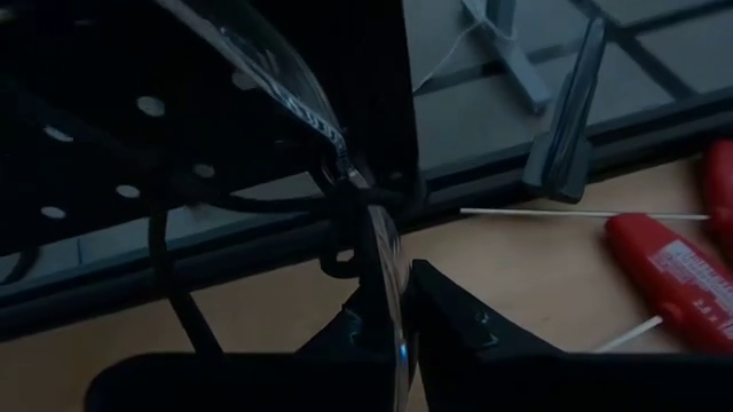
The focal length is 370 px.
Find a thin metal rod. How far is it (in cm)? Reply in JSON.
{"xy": [510, 212], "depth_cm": 17.1}
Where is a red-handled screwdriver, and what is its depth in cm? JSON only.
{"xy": [683, 279], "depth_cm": 13.3}
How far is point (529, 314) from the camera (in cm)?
15.0
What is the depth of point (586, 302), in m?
0.148
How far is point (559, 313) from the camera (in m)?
0.148
